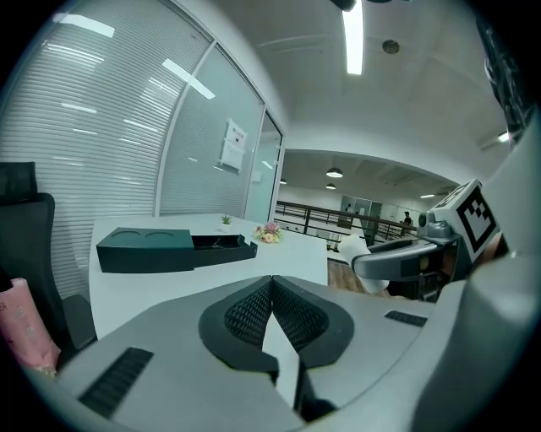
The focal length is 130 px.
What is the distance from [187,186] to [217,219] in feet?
1.22

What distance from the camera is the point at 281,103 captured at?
2077 millimetres

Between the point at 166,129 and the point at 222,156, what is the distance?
602mm

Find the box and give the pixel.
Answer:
(148, 251)

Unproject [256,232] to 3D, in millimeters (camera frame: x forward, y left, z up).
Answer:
(690, 77, -96)

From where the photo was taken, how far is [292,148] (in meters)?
2.71

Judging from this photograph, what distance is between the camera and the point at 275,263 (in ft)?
1.41

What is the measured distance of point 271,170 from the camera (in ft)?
8.23

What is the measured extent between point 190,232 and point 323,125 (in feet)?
10.55

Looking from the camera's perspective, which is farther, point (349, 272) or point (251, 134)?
point (349, 272)

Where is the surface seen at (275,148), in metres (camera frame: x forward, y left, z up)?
(2.478, -0.110, 1.397)

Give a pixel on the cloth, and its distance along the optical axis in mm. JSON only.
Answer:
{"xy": [351, 246], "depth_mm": 144}

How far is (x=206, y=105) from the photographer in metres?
0.84

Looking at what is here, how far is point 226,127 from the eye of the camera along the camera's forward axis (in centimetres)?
113.7

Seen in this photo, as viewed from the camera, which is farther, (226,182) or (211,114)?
(226,182)

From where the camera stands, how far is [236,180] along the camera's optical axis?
4.856 ft

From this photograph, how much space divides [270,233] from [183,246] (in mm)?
433

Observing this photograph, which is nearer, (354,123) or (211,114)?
(211,114)

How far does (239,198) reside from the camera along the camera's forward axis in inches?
63.52
